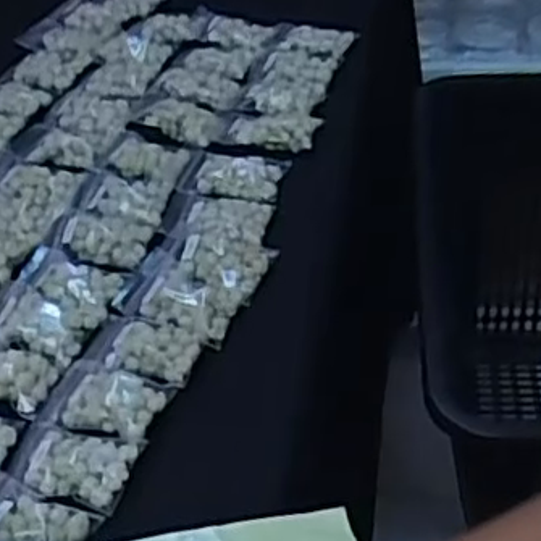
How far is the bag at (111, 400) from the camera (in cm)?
54.4
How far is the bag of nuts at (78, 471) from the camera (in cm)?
51.4
